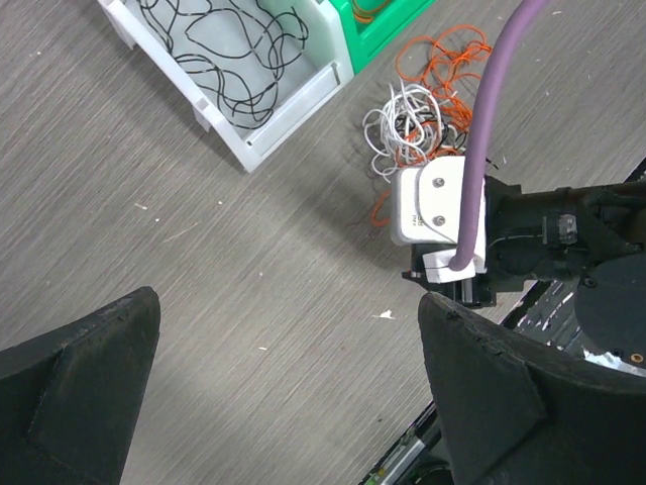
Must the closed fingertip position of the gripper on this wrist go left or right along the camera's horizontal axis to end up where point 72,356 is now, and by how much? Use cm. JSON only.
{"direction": "left", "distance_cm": 4.0}

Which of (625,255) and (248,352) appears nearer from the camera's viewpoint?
(625,255)

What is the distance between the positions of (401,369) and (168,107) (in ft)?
1.068

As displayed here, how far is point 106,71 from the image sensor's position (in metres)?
0.349

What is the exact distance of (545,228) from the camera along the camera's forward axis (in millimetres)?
262

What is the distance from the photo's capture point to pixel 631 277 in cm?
18.7

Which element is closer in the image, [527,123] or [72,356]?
[72,356]

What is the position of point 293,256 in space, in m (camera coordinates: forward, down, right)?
(0.399, 0.013, -0.028)

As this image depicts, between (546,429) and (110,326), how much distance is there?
3.81 inches

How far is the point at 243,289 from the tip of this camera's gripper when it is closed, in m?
0.251

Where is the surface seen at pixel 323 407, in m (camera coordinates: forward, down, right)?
(0.419, 0.159, 0.000)

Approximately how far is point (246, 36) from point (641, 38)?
399mm

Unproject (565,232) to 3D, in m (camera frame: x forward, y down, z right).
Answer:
(0.255, -0.005, 0.137)

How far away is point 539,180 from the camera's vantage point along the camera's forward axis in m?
0.450

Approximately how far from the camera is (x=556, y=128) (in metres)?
0.449

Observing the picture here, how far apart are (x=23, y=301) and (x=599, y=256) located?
407mm

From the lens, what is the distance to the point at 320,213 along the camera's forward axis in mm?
401

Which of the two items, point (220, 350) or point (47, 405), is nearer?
point (47, 405)

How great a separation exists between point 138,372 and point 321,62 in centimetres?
30.8

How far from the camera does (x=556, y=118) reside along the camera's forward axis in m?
0.448

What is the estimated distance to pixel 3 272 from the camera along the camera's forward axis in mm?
344

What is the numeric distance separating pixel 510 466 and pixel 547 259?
20.5 centimetres

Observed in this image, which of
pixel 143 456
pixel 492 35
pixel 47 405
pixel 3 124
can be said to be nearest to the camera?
pixel 47 405

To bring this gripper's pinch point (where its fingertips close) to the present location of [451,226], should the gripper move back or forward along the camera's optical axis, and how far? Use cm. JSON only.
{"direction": "forward", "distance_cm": 8.1}

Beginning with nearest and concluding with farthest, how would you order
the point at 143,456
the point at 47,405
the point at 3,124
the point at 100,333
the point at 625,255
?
the point at 47,405, the point at 100,333, the point at 625,255, the point at 3,124, the point at 143,456

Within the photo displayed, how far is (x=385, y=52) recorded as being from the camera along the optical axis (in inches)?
15.81

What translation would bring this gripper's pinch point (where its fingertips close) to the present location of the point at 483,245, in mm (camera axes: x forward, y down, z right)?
(107, -17, 104)
